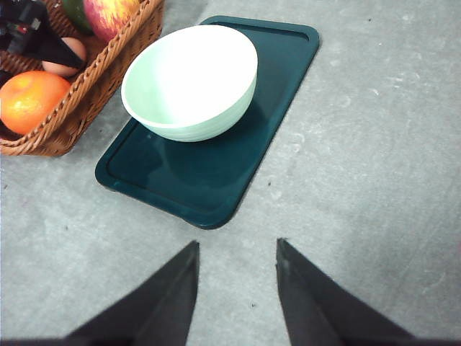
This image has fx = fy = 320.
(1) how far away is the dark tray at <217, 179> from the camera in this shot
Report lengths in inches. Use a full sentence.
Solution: From where the picture was taken, the dark tray at <217, 179> is about 12.3 inches away.
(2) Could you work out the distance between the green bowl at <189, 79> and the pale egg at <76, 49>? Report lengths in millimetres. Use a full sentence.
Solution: The distance of the green bowl at <189, 79> from the pale egg at <76, 49> is about 159 millimetres.
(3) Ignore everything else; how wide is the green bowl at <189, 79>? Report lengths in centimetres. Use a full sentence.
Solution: Width-wise, the green bowl at <189, 79> comes in at 13.1 centimetres.
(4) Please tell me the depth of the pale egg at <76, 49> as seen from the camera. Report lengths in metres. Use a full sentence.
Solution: The distance between the lens and the pale egg at <76, 49> is 0.404 metres.
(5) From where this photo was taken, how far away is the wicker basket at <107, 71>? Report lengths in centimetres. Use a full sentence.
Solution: Seen from the camera, the wicker basket at <107, 71> lies at a depth of 38.0 centimetres.
